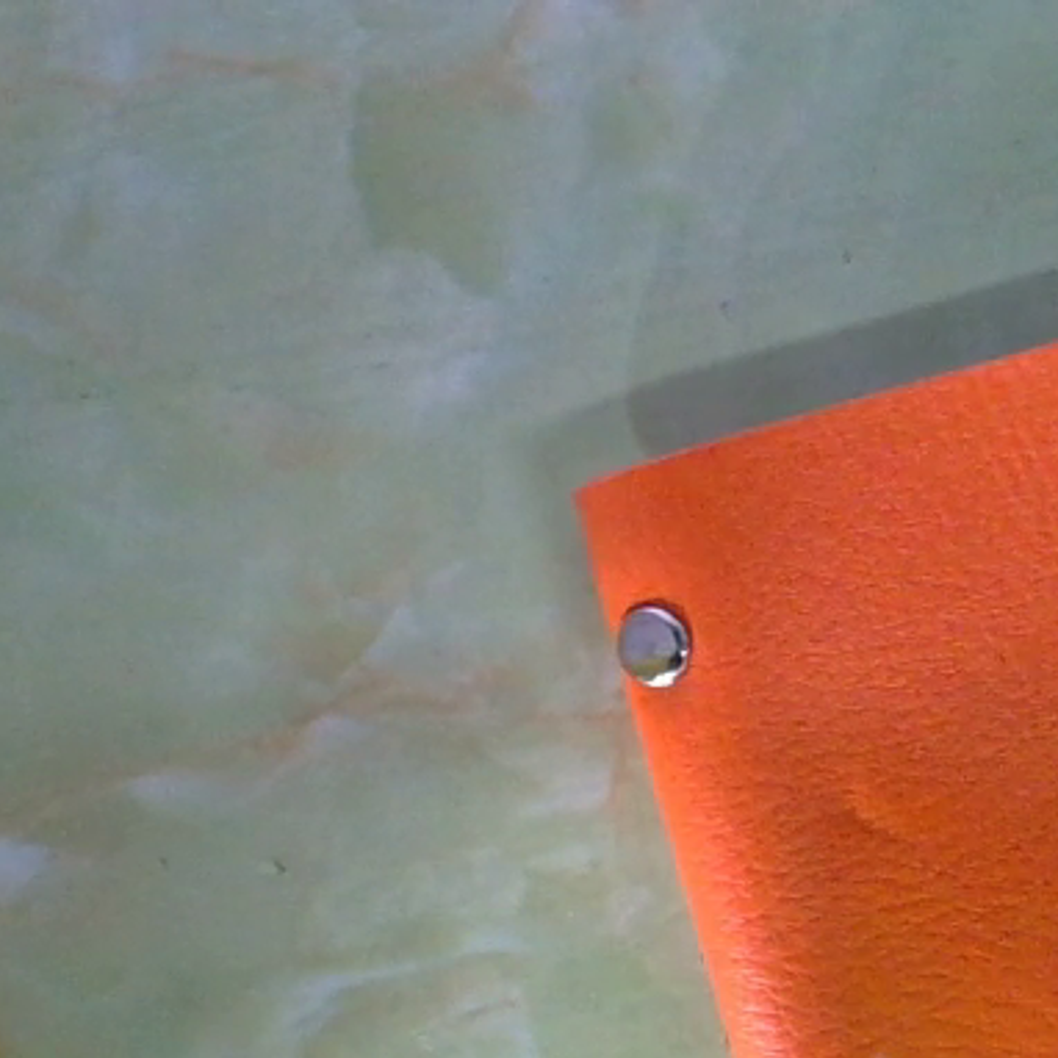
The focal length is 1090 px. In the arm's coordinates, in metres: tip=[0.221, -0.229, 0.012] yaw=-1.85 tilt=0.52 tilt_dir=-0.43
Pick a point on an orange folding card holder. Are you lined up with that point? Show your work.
Orange folding card holder: pixel (1028, 740)
Going straight down, the gripper lands at: (530, 994)
Error right in the picture ≈ 0.039 m
Error up in the picture ≈ 0.024 m
Picture right, in the arm's axes = (cos(yaw), sin(yaw)) = (cos(-1.85), sin(-1.85)) = (-0.276, -0.961)
Picture up, in the arm's axes = (-sin(yaw), cos(yaw)) = (0.961, -0.276)
Move = error right × picture right + error up × picture up = 0.039 × (-0.276, -0.961) + 0.024 × (0.961, -0.276) = (0.012, -0.044) m
Goal = tip + move = (0.221, -0.229) + (0.012, -0.044) = (0.233, -0.273) m
Distance to move = √(0.012² + (-0.044)²) = 0.046 m
Lined up (within 0.02 m)? 0.046 ≥ 0.02, so no
